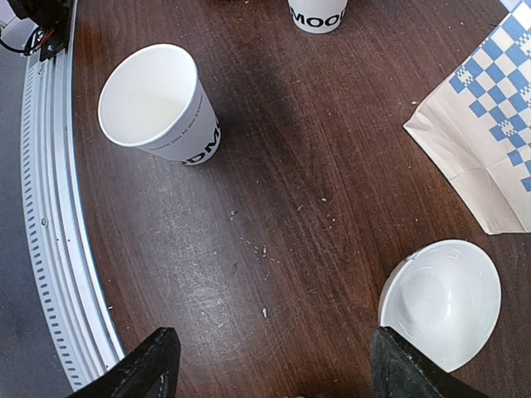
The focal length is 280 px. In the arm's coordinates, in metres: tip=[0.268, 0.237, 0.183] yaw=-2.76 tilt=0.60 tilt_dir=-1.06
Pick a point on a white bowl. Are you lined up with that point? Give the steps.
White bowl: at (441, 296)
Spot straight below the gripper: (290, 285)
Error right in the picture ≈ 0.150 m
Error up in the picture ≈ -0.020 m
Picture right, in the arm's axes = (cos(yaw), sin(yaw)) = (cos(-2.76), sin(-2.76)) = (-0.928, -0.372)
Picture up, in the arm's axes = (-sin(yaw), cos(yaw)) = (0.372, -0.928)
Move = error right × picture right + error up × picture up = 0.150 × (-0.928, -0.372) + (-0.020) × (0.372, -0.928) = (-0.147, -0.037) m
Goal = tip + move = (0.268, 0.237) + (-0.147, -0.037) = (0.121, 0.200) m
Length of the move = √((-0.147)² + (-0.037)²) = 0.152 m
Lined up (within 0.02 m)? 0.152 ≥ 0.02, so no
